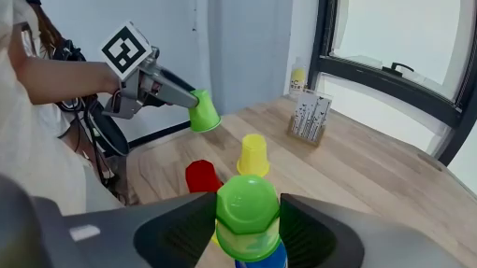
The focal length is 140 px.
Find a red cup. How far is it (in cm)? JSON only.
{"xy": [201, 176], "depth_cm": 20.5}
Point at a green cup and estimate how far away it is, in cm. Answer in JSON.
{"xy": [205, 118], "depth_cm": 28.5}
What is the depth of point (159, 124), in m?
1.440
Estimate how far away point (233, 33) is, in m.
0.940
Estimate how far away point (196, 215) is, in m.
0.068
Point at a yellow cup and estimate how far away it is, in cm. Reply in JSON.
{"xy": [252, 162], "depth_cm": 27.8}
